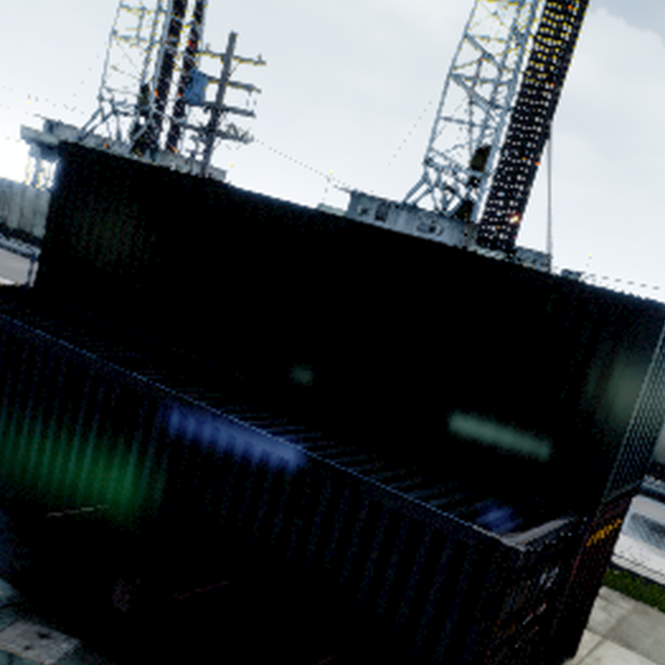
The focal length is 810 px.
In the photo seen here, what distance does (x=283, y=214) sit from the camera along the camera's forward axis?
1400cm

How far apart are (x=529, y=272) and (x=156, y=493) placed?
6163 millimetres

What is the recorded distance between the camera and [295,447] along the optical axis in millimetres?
10282

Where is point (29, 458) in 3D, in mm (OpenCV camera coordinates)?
(-4817, 2066, 13190)

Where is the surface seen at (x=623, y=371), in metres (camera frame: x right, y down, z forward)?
(3.92, 0.55, 10.69)

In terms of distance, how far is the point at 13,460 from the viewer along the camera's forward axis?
528 inches

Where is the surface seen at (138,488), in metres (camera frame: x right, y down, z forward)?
(-2.80, 2.31, 11.84)

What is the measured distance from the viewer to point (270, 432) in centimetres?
1117

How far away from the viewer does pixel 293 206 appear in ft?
45.4

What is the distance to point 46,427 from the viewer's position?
42.6ft

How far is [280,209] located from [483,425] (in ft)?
16.6

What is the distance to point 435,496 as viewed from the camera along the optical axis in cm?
1021

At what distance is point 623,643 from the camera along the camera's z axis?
1419 centimetres

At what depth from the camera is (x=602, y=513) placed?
37.2 feet
